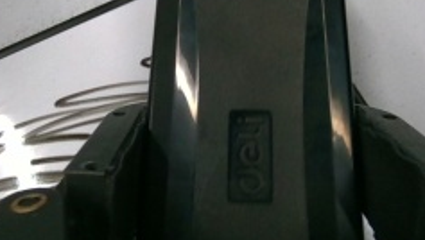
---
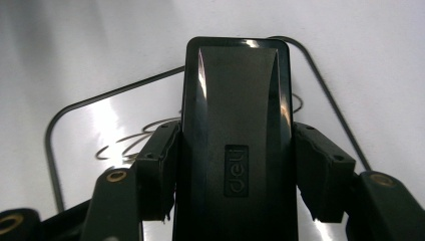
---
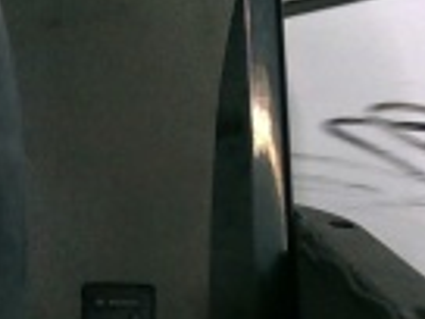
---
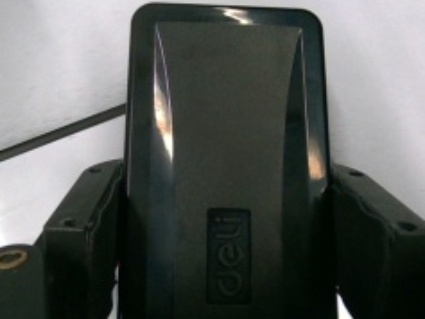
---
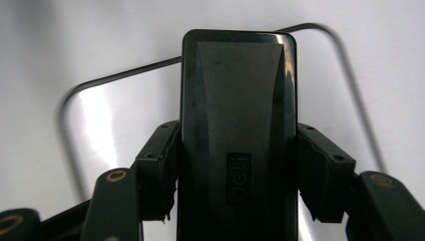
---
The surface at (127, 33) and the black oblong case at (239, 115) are 81 mm apart.
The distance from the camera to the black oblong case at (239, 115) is 80 mm.
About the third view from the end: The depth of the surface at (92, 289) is 79 mm.
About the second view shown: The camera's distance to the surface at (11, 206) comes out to 114 mm.
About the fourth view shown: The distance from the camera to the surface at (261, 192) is 82 mm.
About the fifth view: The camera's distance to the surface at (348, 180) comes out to 62 mm.
